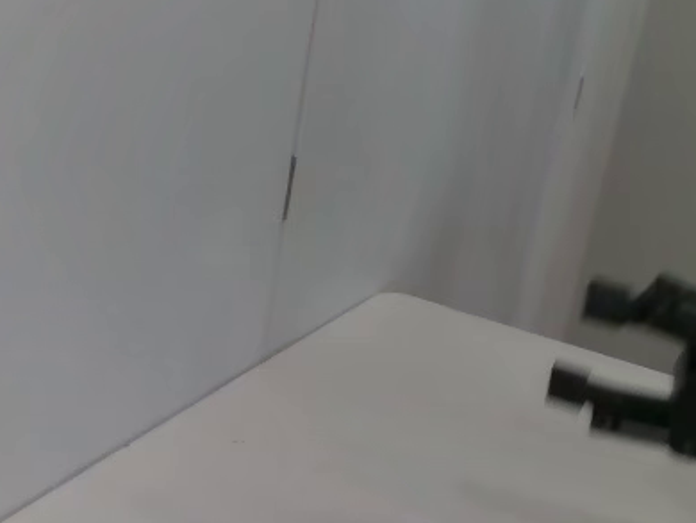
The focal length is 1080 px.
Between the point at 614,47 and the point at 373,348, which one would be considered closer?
the point at 373,348

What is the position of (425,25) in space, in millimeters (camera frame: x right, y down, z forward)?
(60, -182, 840)

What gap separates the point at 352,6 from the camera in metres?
0.711

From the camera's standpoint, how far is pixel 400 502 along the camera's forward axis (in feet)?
2.039

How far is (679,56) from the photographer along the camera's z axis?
1.741 meters

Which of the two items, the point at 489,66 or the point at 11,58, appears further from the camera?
the point at 489,66

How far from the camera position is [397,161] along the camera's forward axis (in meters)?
0.878

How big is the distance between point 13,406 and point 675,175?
4.790 feet

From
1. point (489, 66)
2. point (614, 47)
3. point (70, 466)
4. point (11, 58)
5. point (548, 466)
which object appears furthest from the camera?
point (614, 47)

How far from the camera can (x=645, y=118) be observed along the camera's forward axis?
178.3 centimetres

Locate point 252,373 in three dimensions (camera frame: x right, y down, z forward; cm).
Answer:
(-6.5, 7.7, 74.0)

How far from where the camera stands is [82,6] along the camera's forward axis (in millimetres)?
465

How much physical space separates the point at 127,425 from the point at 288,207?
187 mm

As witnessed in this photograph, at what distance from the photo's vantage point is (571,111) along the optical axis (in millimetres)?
1409

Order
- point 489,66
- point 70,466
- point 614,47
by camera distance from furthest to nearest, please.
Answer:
point 614,47, point 489,66, point 70,466

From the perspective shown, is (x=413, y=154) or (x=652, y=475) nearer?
(x=652, y=475)

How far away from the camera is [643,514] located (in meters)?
0.668

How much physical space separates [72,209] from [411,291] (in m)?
0.557

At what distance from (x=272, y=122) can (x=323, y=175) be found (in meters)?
0.102

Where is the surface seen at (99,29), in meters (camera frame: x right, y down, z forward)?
(-0.110, -0.103, 0.480)

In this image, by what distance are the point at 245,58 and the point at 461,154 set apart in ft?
1.489

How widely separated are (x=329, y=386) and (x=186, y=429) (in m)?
0.130

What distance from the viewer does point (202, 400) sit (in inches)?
27.07
